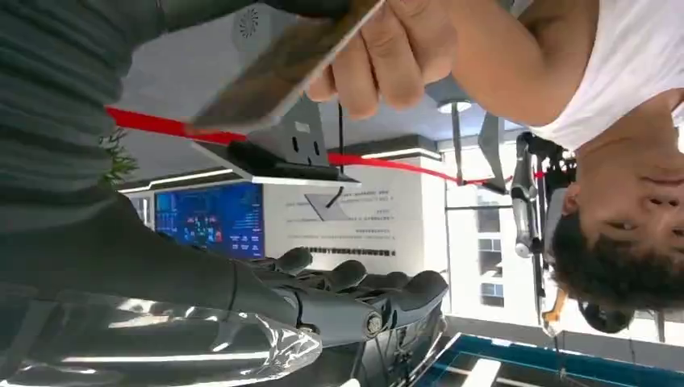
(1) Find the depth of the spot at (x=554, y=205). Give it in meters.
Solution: 1.48
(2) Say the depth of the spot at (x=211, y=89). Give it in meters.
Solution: 3.09
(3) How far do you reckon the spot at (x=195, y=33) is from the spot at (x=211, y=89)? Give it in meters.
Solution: 0.90
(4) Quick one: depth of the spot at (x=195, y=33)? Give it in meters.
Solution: 2.22
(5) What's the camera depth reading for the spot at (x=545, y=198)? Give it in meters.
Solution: 1.55
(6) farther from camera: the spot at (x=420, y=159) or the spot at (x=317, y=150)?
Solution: spot at (x=420, y=159)
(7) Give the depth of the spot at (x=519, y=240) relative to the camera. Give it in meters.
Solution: 1.65
